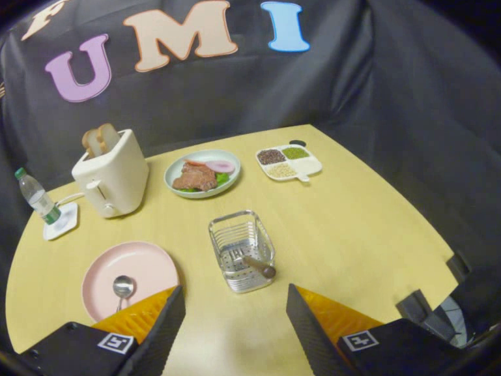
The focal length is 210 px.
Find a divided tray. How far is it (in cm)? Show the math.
Position in the image: (288, 161)
Endpoints: (258, 161), (322, 165)
Size in the image = sqrt((322 - 258)^2 + (165 - 161)^2) = 64 px
Physical size: about 17.5 cm
Distance = focal length * physical size / size in the image = 210 * 17.5 / 64 = 57.4 cm
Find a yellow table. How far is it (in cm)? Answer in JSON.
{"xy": [353, 237], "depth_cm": 37.4}
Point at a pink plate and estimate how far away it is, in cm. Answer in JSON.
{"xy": [130, 270], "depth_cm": 35.6}
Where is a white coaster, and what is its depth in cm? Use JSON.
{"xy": [61, 221], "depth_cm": 47.2}
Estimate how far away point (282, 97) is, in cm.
70.1
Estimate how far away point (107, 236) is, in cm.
43.4
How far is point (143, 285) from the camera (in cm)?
33.2
